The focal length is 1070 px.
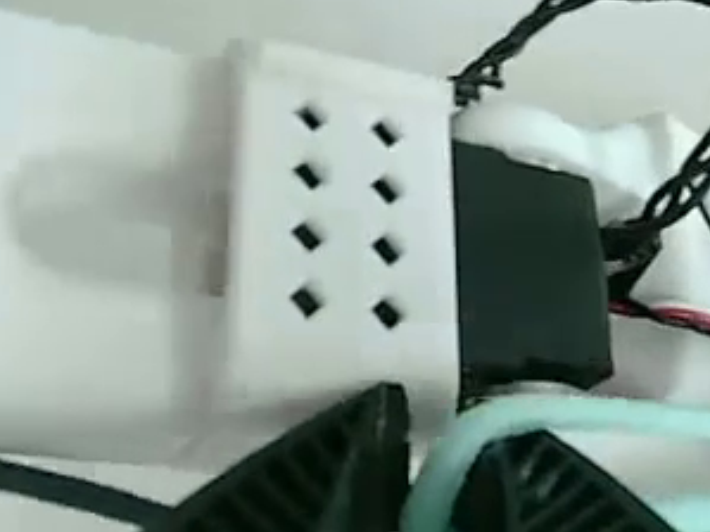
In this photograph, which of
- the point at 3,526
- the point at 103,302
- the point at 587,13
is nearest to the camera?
the point at 103,302

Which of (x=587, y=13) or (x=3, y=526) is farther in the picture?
(x=587, y=13)

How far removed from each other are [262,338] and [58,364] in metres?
0.03

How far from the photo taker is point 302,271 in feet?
0.55

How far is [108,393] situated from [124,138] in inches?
1.61

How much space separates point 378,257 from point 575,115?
0.30 m

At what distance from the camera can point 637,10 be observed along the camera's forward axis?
0.49 m

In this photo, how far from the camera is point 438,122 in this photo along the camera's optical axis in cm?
18.7

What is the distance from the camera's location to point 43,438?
0.17m

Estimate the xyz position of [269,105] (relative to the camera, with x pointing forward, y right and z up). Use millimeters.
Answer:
(175, -14, 26)

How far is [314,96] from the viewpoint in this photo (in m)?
0.18

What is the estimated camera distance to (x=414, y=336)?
0.17 meters

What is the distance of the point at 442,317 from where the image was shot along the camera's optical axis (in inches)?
6.85

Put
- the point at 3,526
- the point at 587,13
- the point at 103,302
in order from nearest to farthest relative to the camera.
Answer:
the point at 103,302 < the point at 3,526 < the point at 587,13

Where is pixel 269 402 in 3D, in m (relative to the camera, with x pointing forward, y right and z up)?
(0.161, -0.013, -0.020)

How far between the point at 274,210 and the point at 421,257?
2.6cm

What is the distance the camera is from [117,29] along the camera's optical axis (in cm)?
42.2

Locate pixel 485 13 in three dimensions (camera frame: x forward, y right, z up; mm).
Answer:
(467, 57, 112)

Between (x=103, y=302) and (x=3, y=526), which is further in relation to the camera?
(x=3, y=526)

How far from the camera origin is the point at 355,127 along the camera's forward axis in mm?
179

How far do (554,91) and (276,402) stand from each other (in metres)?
0.33
